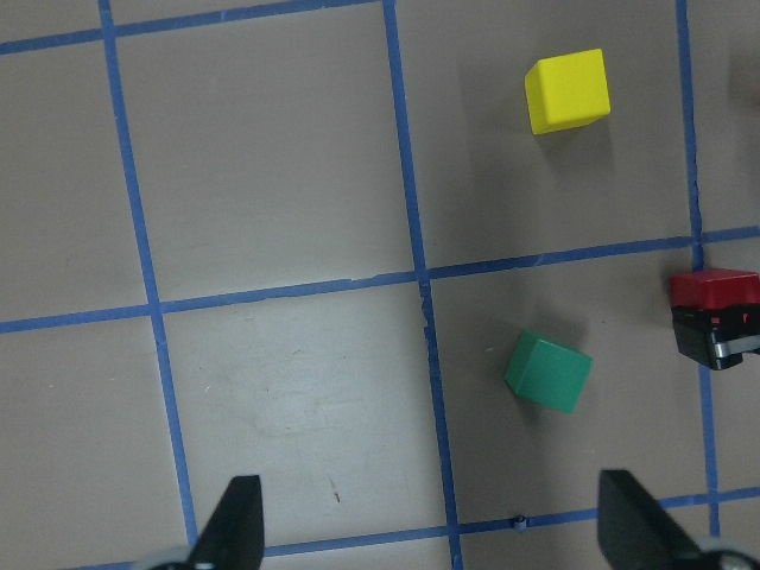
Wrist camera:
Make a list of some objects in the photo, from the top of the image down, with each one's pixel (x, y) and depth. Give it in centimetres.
1. yellow cube: [564, 92]; 42.3 cm
2. green cube: [540, 369]; 45.1 cm

